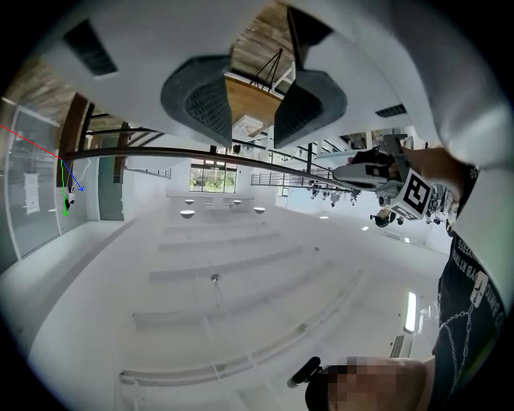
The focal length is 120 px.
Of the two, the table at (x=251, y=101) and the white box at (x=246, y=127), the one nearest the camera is the table.
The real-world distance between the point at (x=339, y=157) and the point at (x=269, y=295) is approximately 3.3 meters.
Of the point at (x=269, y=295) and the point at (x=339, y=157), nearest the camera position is the point at (x=339, y=157).
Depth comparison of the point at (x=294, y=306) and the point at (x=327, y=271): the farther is the point at (x=327, y=271).
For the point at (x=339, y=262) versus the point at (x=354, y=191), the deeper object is the point at (x=339, y=262).
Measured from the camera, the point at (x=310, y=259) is 4.5 meters away.
